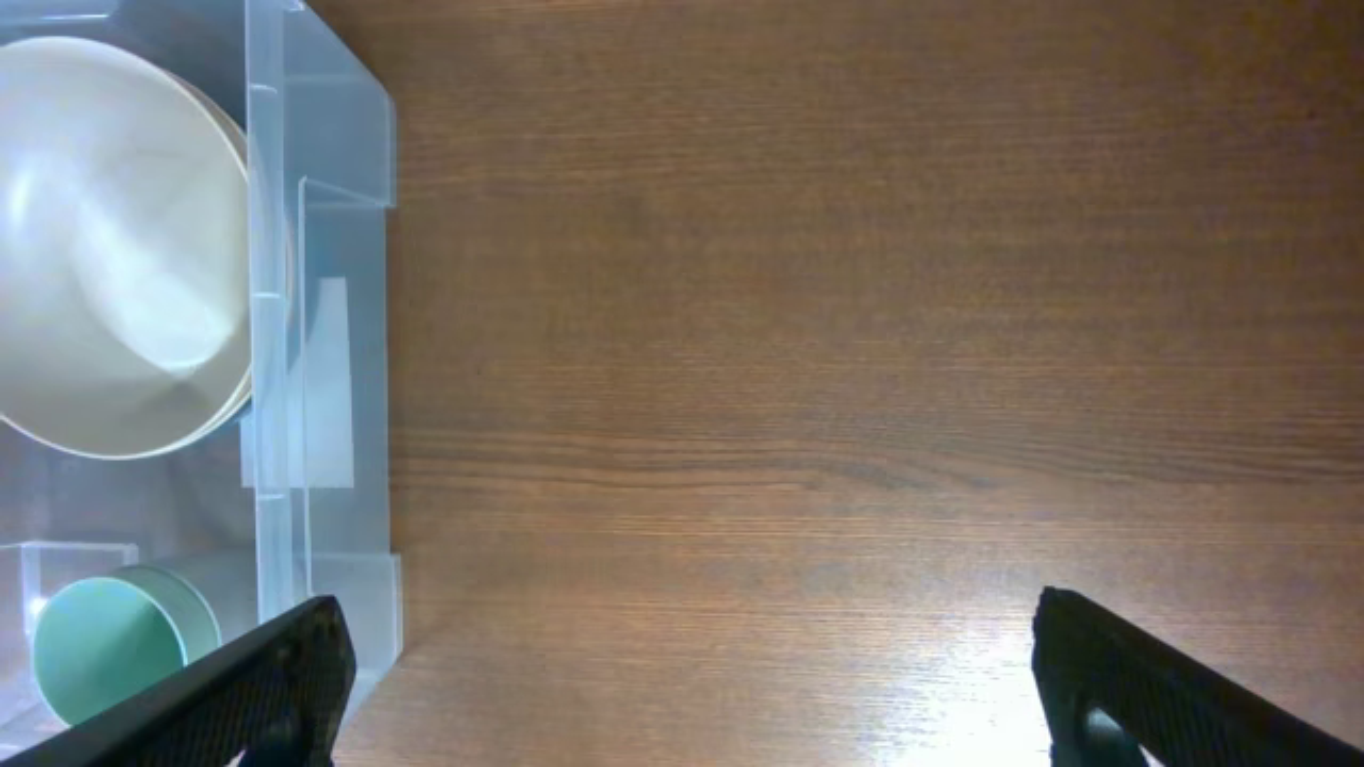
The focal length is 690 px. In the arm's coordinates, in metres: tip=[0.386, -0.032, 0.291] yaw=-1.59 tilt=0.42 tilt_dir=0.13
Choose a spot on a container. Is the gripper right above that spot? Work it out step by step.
Container: pixel (271, 491)
Spot straight below the gripper: (713, 435)
Gap right in the picture ≈ -0.175 m
Gap up in the picture ≈ -0.012 m
Picture right, in the arm's axes = (cos(yaw), sin(yaw)) = (cos(-1.59), sin(-1.59)) = (-0.019, -1.000)
Picture up, in the arm's axes = (-sin(yaw), cos(yaw)) = (1.000, -0.019)
Move = gap right × picture right + gap up × picture up = -0.175 × (-0.019, -1.000) + (-0.012) × (1.000, -0.019) = (-0.009, 0.175) m
New position = tip + move = (0.386, -0.032) + (-0.009, 0.175) = (0.377, 0.143) m
Length of the move = √((-0.009)² + 0.175²) = 0.175 m
Lined up (within 0.02 m)? 0.175 ≥ 0.02, so no
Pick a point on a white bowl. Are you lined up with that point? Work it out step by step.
White bowl: pixel (124, 322)
Spot straight below the gripper: (713, 435)
Gap right in the picture ≈ -0.336 m
Gap up in the picture ≈ 0.063 m
Picture right, in the arm's axes = (cos(yaw), sin(yaw)) = (cos(-1.59), sin(-1.59)) = (-0.019, -1.000)
Picture up, in the arm's axes = (-sin(yaw), cos(yaw)) = (1.000, -0.019)
Move = gap right × picture right + gap up × picture up = -0.336 × (-0.019, -1.000) + 0.063 × (1.000, -0.019) = (0.069, 0.335) m
New position = tip + move = (0.386, -0.032) + (0.069, 0.335) = (0.455, 0.303) m
Length of the move = √(0.069² + 0.335²) = 0.342 m
Lined up (within 0.02 m)? 0.342 ≥ 0.02, so no
